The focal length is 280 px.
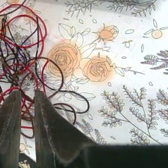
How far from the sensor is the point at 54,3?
12.78 inches

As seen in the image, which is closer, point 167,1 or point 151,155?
point 151,155

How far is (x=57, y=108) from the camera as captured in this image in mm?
114

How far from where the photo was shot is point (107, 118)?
27.5 centimetres

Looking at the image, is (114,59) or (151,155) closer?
(151,155)

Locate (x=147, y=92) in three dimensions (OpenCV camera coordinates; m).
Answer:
(0.056, 0.007, 0.268)

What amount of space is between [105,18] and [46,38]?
0.070m

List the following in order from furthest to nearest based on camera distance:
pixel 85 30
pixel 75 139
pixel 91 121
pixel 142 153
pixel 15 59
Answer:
pixel 15 59 > pixel 85 30 > pixel 91 121 > pixel 75 139 > pixel 142 153

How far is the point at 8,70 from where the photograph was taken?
32.5 centimetres

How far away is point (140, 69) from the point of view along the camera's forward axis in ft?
0.903

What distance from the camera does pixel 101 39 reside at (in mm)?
295

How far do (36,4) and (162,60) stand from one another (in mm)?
161

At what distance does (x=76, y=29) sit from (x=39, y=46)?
0.047m

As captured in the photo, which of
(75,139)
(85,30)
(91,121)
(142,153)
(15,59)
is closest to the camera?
(142,153)

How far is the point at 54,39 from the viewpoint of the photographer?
0.314 metres

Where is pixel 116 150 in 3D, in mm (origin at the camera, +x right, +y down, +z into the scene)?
(4, 9, 39)

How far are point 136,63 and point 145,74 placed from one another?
1.4 centimetres

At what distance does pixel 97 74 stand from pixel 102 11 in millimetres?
70

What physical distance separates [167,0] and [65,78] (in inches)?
4.96

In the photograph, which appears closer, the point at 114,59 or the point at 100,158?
the point at 100,158

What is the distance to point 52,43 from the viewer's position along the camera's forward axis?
0.313 metres

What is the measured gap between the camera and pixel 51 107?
0.386 ft

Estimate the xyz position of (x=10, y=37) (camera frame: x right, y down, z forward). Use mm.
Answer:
(-92, -58, 336)
